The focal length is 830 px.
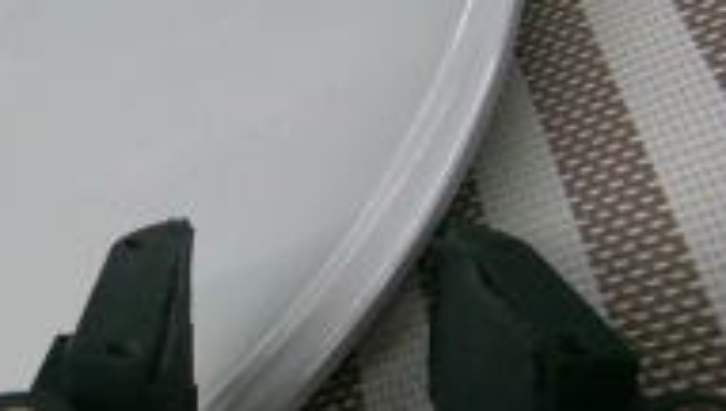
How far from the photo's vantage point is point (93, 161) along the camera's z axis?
16.3cm

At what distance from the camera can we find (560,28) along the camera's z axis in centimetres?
13.8

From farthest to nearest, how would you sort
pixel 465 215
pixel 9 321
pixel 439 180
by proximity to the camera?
pixel 9 321 > pixel 465 215 > pixel 439 180

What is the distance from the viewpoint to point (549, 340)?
0.234 ft

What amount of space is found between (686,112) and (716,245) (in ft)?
0.07

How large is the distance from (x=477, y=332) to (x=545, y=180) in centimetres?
4.9

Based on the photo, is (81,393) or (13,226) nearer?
(81,393)

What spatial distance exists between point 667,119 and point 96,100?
11.0 centimetres

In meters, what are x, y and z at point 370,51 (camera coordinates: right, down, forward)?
(0.001, -0.024, 0.131)

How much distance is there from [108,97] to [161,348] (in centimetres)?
11.0

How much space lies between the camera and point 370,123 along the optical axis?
0.397 ft

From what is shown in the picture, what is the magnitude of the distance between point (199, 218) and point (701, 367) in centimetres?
7.6

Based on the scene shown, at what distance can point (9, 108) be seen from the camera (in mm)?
184

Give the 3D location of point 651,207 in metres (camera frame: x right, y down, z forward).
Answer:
(0.038, 0.000, 0.118)

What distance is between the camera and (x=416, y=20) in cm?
12.8

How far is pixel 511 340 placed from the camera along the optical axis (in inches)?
2.96

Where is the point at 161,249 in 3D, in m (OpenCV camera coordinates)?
(-0.021, 0.005, 0.085)

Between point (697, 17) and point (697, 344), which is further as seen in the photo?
point (697, 17)

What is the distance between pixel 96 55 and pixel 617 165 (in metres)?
0.11

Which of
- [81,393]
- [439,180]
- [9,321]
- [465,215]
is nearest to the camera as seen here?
[81,393]

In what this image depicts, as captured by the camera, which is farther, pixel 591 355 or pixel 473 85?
pixel 473 85

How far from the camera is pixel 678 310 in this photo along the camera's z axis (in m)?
0.11

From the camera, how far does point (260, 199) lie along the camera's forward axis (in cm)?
12.7
